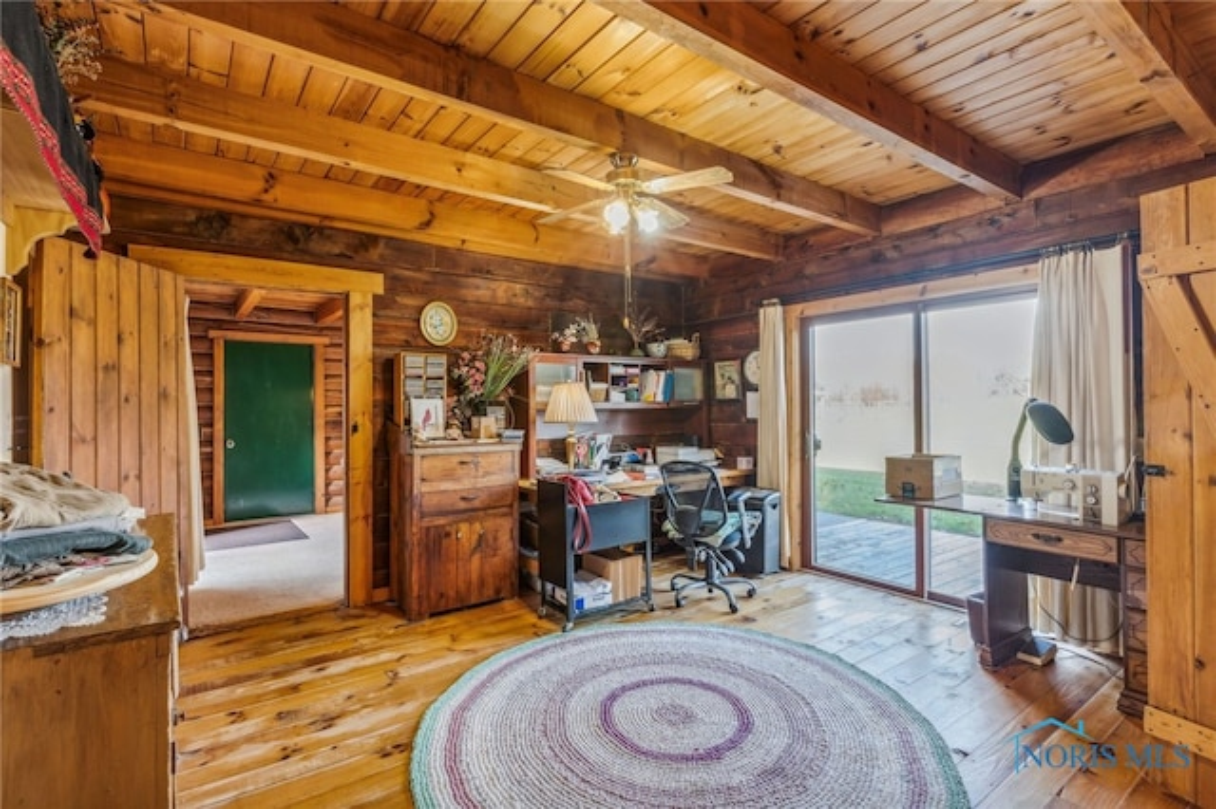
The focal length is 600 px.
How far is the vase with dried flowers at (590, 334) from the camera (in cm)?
465.2
